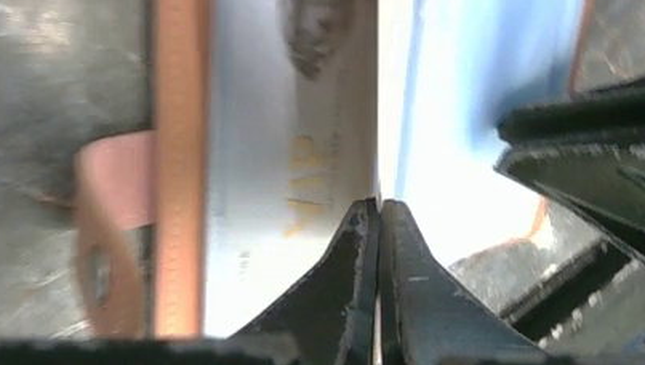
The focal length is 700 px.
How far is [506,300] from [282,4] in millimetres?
174

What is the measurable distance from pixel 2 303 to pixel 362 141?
0.304 feet

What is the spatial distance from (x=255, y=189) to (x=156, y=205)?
2.5cm

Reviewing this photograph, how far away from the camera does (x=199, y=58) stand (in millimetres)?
151

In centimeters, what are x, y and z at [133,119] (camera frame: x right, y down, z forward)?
(-3.9, -1.4, 14.9)

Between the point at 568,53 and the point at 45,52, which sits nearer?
the point at 45,52

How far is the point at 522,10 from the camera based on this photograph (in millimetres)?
215

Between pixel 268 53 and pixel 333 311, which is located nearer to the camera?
pixel 333 311

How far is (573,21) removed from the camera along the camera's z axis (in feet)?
0.784

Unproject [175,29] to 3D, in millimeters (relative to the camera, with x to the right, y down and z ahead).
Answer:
(-30, -32, 145)

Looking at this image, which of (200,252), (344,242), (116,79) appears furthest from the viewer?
(200,252)

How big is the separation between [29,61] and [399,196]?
0.113 m

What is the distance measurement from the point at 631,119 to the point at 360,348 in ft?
0.535

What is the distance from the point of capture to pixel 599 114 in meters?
0.210

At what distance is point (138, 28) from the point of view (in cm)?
14.3

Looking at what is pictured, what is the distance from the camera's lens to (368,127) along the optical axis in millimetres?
189

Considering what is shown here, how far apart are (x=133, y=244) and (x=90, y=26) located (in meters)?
0.048

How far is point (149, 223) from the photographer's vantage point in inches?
6.25

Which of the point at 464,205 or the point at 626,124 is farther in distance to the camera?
the point at 464,205

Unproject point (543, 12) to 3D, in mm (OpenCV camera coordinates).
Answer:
(74, -57, 223)

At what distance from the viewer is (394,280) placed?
3.84 inches

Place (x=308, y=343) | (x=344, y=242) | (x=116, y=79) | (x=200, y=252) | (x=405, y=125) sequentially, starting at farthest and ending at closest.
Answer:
(x=405, y=125)
(x=200, y=252)
(x=116, y=79)
(x=344, y=242)
(x=308, y=343)

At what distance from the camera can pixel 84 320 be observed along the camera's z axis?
158mm
